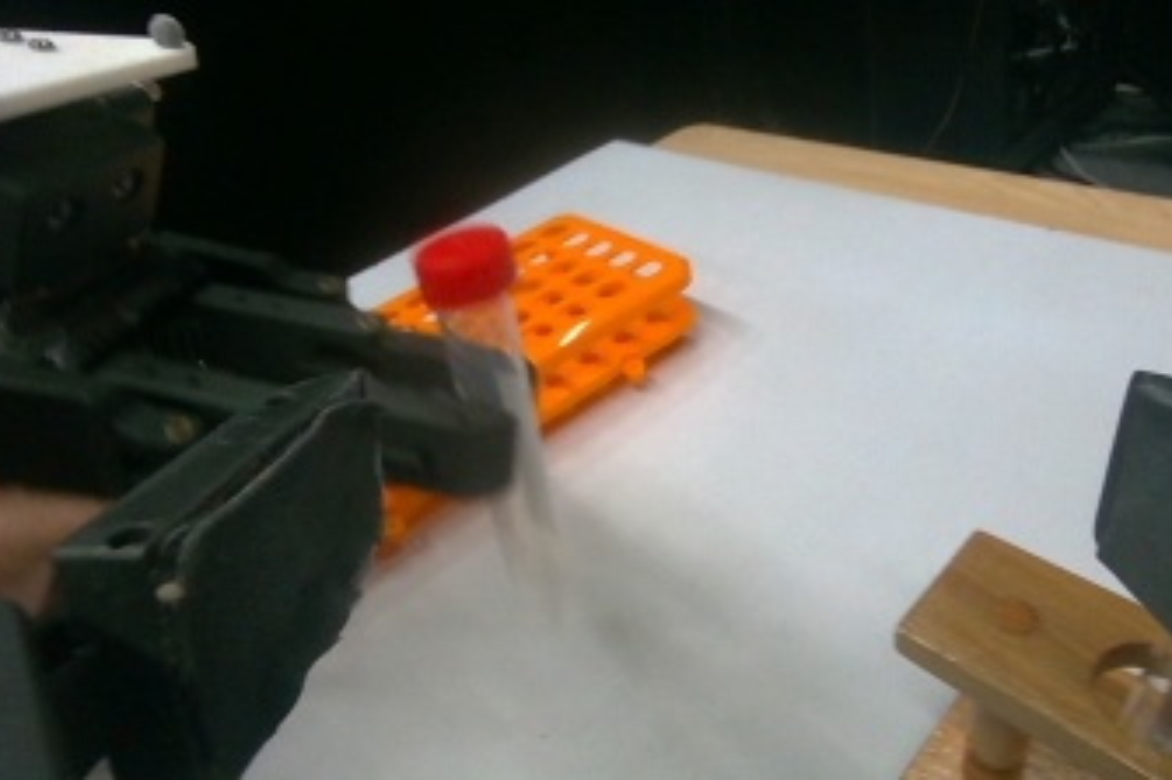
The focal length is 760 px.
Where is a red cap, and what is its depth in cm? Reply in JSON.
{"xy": [463, 264], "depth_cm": 15.6}
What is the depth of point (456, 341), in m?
0.16
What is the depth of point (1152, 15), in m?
1.71
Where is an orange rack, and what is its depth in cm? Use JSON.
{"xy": [606, 313], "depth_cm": 36.7}
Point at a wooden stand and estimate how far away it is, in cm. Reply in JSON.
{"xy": [1019, 631], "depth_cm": 15.5}
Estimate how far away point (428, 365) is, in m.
0.18
